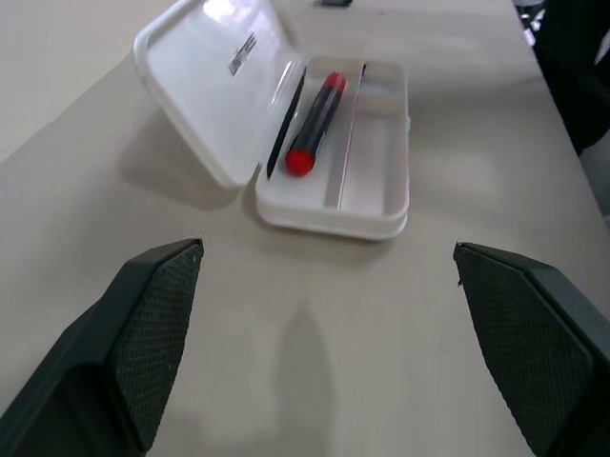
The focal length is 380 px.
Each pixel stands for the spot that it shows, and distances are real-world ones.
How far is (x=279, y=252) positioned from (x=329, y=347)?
0.06m

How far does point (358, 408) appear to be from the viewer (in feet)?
0.49

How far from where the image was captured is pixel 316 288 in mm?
189

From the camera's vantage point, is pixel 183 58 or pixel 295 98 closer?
pixel 183 58

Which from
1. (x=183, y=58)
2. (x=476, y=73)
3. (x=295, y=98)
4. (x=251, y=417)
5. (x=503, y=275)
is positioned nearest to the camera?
(x=503, y=275)

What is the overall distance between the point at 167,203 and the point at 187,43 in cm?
9.1

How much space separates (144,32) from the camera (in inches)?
6.37

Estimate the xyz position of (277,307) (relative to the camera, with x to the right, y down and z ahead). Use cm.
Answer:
(-1.3, 3.7, 18.2)

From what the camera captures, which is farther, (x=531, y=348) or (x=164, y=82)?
(x=164, y=82)

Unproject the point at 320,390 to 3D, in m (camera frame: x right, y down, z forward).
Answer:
(0.007, 0.067, 0.155)

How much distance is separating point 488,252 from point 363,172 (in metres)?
0.16

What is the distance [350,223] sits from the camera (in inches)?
7.74

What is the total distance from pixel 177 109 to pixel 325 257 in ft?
0.34

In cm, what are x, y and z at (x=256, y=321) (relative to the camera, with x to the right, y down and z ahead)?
(-2.3, 4.3, 17.7)

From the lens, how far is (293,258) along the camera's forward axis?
202 millimetres

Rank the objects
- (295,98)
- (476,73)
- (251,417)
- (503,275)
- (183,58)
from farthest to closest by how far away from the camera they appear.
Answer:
(476,73) → (295,98) → (183,58) → (251,417) → (503,275)

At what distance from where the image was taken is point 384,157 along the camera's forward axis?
0.813ft

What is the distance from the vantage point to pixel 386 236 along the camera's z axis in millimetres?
198

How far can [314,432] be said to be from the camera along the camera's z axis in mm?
144

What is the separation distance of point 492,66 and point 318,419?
1.167ft

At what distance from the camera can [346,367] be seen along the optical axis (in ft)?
0.53

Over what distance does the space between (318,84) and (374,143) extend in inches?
3.54
